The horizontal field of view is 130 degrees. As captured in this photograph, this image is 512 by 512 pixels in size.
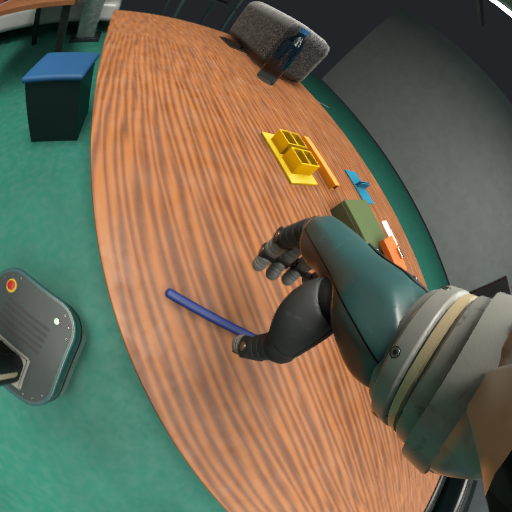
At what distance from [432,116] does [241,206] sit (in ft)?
25.527

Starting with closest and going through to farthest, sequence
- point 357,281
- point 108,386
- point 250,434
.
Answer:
1. point 357,281
2. point 250,434
3. point 108,386

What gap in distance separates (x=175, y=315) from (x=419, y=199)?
7503 mm

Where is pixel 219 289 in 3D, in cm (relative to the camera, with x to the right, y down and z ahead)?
(-4.6, 4.2, 28.1)

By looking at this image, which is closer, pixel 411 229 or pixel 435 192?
pixel 411 229

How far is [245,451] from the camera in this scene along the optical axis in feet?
0.670

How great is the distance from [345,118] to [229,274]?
628.5cm

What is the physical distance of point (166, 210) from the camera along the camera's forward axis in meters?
0.282

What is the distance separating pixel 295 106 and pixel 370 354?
0.923m

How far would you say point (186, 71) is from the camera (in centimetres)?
46.0

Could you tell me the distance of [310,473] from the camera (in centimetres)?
22.5

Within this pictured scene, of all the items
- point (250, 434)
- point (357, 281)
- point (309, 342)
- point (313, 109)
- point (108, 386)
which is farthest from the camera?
point (313, 109)

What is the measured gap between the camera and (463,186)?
14.014 feet

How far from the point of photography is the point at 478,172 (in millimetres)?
3782

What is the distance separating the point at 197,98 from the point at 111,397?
3.527 ft

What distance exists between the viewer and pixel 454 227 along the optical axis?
4.763 m

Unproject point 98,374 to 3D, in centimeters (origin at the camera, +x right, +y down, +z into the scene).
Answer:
(-64.2, 48.3, 67.2)

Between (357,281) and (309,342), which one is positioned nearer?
(357,281)

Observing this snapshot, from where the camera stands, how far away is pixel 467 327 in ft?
0.129

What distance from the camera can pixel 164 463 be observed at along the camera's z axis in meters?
0.628

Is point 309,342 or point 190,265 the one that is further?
point 190,265

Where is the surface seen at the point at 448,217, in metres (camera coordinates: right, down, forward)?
(5.651, -1.130, 4.858)

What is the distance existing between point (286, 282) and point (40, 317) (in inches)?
30.68
